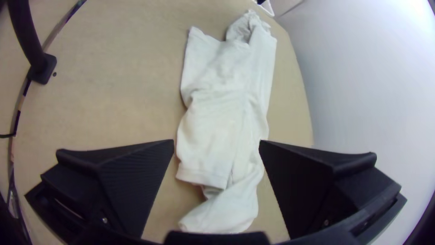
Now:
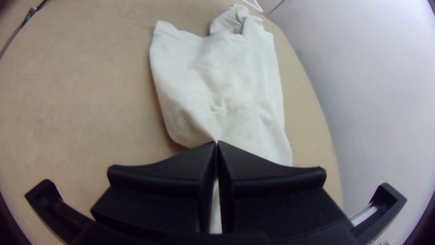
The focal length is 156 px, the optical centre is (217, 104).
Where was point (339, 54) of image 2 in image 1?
[334, 63]
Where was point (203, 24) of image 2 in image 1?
[222, 29]
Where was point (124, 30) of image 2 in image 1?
[168, 31]
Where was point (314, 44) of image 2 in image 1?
[315, 50]
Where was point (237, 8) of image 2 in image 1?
[250, 15]
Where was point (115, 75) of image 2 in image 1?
[166, 62]
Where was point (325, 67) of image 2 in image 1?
[320, 72]
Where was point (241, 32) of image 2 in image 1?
[249, 40]
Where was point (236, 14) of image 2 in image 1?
[248, 22]
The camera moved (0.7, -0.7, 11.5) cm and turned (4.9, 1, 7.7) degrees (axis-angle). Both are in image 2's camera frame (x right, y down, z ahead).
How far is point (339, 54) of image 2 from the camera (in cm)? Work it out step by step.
In image 1: (334, 63)
Lens distortion: too large to triangulate
Depth by eye: about 49.8 cm
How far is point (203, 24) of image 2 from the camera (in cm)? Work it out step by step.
In image 1: (222, 29)
Lens distortion: too large to triangulate
Depth by eye: about 27.0 cm
